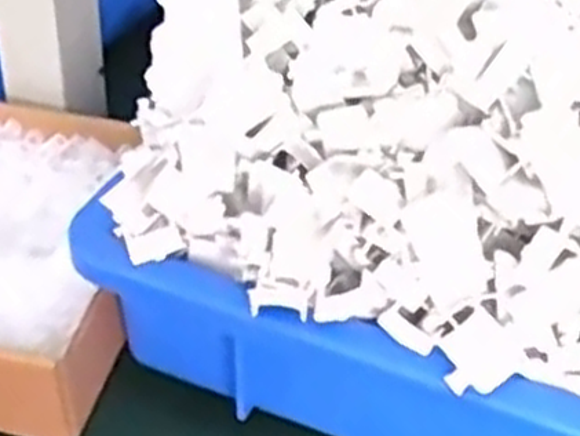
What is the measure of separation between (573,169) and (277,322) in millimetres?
119

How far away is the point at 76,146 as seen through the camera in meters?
0.518

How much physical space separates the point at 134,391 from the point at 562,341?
0.195m

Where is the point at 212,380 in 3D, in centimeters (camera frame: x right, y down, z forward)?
(-3.3, 6.8, 41.9)

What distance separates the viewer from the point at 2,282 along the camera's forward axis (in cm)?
44.5

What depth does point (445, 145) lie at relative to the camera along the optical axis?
370 millimetres

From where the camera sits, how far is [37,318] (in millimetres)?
428

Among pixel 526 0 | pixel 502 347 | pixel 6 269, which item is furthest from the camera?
pixel 6 269

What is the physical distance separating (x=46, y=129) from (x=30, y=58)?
0.038m

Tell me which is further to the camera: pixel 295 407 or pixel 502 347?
pixel 295 407

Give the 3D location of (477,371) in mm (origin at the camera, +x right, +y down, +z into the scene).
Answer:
(65, 53, 345)

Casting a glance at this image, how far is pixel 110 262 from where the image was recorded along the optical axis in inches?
15.63

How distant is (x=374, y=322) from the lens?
365mm

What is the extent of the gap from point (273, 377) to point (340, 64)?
0.422 feet

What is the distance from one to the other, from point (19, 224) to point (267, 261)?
180 mm

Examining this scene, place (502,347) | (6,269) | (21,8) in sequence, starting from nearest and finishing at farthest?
(502,347)
(6,269)
(21,8)

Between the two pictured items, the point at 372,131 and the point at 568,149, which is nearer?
the point at 568,149

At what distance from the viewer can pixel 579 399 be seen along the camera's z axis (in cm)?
34.1

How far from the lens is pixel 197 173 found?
0.394m

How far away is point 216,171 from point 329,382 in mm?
94

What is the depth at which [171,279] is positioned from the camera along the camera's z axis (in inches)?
15.46

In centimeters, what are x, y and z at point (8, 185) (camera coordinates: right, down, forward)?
(-14.3, -1.6, 50.4)

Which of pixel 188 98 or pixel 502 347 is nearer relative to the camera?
pixel 502 347
